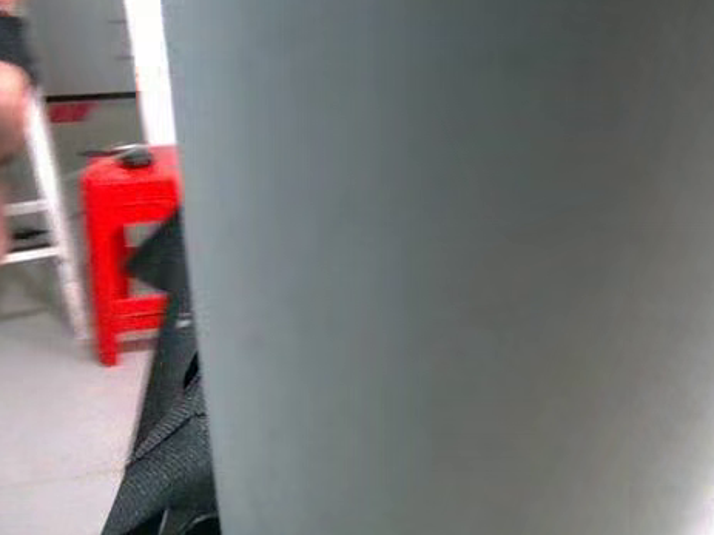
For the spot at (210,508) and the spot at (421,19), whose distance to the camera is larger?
spot at (210,508)
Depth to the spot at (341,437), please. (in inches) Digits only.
2.0
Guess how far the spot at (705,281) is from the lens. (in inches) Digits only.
1.7
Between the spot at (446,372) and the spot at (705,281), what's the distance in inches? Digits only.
0.8
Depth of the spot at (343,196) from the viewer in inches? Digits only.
1.7
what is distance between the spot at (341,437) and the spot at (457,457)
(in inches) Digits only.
0.4
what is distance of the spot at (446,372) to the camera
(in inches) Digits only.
1.8
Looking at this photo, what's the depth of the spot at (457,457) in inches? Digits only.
2.0
